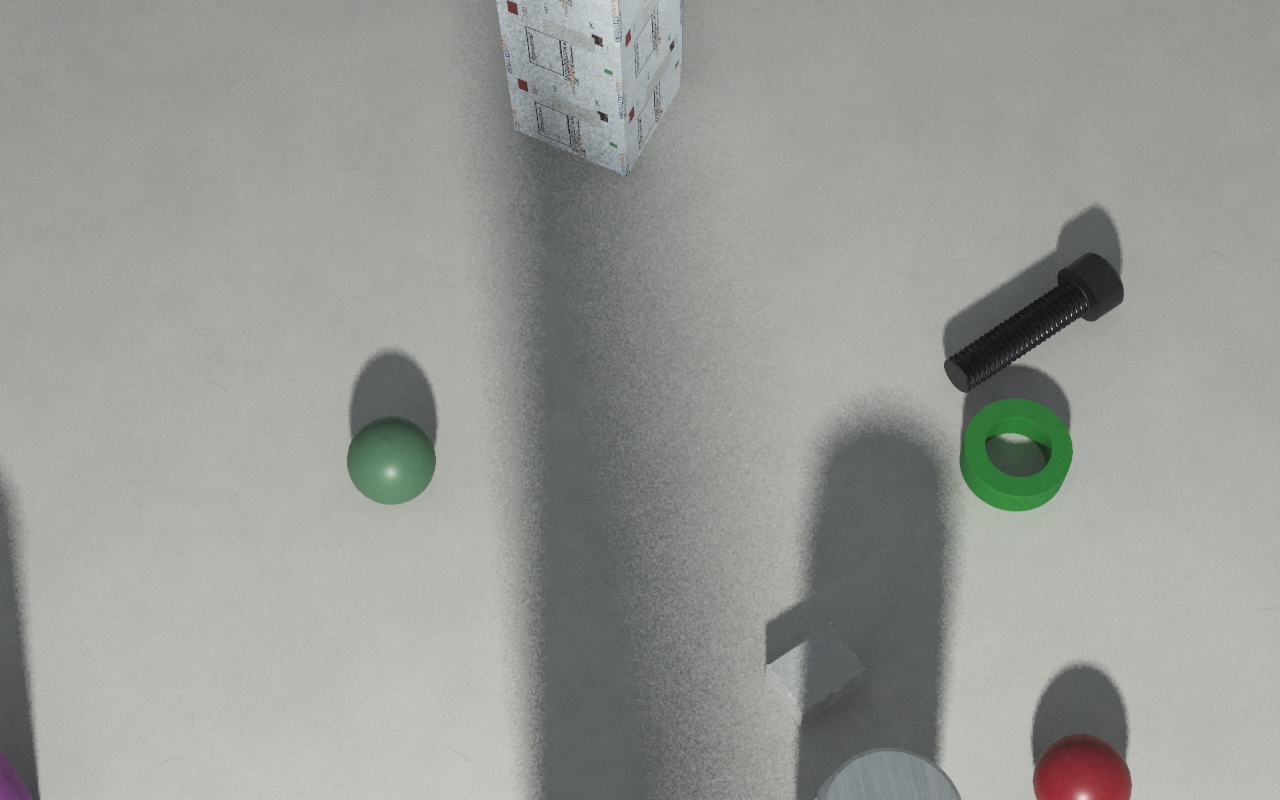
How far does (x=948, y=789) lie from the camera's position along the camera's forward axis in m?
0.721

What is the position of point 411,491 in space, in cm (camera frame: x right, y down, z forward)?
(-10.9, 4.4, 91.1)

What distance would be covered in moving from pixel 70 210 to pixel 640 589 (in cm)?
37.2

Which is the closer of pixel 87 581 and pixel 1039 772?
pixel 1039 772

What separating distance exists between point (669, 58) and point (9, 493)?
0.400 metres

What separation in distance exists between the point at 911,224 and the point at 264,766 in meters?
0.426

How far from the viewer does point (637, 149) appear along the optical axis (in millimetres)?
1011

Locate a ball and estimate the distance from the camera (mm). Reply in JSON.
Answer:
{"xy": [1081, 771], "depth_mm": 827}

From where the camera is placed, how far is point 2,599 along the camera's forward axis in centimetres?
91.9

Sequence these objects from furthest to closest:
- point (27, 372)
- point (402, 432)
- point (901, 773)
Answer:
point (27, 372) > point (402, 432) > point (901, 773)

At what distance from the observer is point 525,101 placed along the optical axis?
0.997 meters

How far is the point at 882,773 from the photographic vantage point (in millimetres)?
724

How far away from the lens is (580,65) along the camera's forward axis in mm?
942

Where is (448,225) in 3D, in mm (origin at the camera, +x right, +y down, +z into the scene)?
(-101, -92, 1004)

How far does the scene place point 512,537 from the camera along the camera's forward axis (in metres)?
0.926

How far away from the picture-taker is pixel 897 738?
34.59 inches

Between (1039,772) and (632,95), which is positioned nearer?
(1039,772)

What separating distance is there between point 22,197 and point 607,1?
35.0 centimetres
